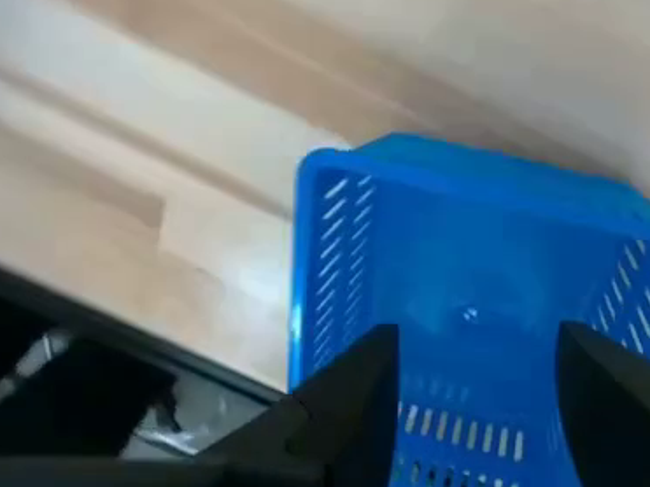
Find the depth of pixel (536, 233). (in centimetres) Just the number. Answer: 21.2
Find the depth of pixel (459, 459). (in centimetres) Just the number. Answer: 25.4
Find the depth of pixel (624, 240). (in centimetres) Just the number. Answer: 19.9
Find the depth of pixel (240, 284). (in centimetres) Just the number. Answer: 28.4
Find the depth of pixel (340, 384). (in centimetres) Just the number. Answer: 7.7
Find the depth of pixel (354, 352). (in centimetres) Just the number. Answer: 8.9
